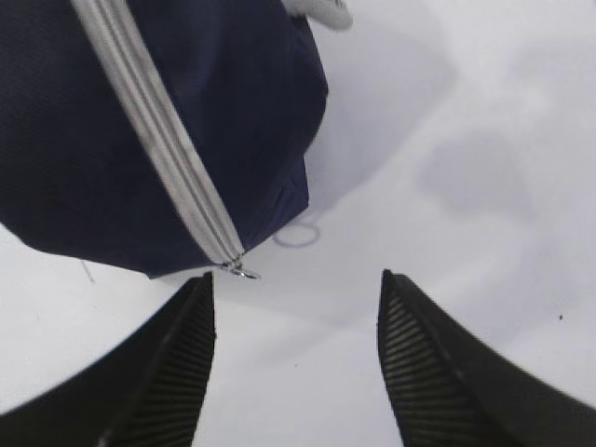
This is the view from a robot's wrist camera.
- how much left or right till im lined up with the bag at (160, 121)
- Estimate: 4.1 cm to the left.
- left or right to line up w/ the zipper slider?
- That's left.
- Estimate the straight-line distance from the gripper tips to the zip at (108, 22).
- 9.8 cm from the fingertips.
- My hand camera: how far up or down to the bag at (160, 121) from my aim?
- You need 3.8 cm up.
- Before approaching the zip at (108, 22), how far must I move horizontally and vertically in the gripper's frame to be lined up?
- Move 5.4 cm to the left and 6.6 cm up.
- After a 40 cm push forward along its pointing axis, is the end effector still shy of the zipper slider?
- No
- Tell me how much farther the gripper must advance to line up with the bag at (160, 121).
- The bag at (160, 121) is 4.4 cm ahead.
